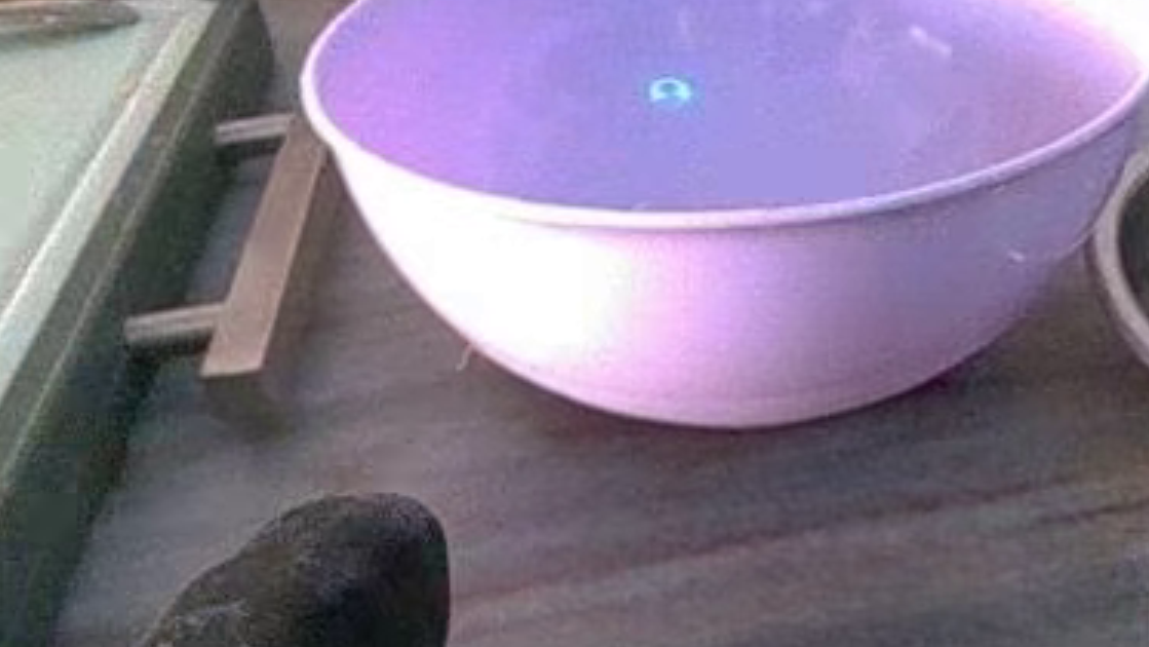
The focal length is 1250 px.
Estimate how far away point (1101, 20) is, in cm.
21.1
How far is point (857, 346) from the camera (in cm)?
17.4
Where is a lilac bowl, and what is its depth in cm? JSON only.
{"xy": [728, 161], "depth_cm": 25.0}
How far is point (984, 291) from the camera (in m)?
0.176
